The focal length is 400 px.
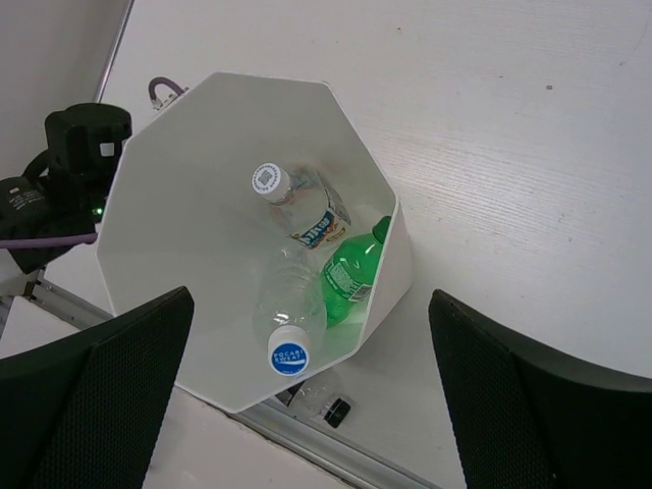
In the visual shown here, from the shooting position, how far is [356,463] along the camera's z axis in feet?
1.610

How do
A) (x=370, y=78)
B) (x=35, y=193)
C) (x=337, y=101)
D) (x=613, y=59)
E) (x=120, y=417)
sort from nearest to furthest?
(x=120, y=417) → (x=337, y=101) → (x=35, y=193) → (x=613, y=59) → (x=370, y=78)

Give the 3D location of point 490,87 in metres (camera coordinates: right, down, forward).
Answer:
(0.199, -0.198, 0.479)

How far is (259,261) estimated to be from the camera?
0.448 m

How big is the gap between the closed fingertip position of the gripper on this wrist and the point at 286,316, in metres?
0.171

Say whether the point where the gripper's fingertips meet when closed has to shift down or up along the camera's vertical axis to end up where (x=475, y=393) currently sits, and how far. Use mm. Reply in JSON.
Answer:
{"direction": "down", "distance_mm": 20}

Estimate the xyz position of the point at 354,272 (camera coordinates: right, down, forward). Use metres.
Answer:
(0.027, 0.021, 0.388)

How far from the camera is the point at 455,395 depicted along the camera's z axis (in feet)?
0.384

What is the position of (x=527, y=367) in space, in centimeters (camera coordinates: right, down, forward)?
(3.9, 2.3, 7.7)

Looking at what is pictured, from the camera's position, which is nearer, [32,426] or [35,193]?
[32,426]

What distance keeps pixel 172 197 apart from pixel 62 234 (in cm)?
13.1

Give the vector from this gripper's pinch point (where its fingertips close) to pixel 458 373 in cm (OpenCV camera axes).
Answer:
(4.4, 1.9, -3.6)

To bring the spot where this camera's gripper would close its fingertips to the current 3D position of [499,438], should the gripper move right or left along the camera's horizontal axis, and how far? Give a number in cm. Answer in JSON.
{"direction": "right", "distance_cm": 4.5}

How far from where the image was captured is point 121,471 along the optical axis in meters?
0.100

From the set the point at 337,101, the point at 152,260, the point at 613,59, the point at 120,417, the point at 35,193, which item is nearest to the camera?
the point at 120,417

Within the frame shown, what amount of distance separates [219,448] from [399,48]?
0.597 metres

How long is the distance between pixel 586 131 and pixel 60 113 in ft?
1.747

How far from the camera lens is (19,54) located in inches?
25.68

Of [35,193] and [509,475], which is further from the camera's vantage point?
[35,193]

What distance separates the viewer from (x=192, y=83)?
641mm

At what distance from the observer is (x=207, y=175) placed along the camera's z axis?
343mm

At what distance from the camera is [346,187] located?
40.7cm

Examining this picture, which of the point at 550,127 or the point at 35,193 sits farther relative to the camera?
the point at 550,127

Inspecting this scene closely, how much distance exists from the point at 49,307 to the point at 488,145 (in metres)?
0.767

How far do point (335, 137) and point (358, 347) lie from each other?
0.526ft

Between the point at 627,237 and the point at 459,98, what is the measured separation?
243mm

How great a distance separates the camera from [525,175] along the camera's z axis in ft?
1.494
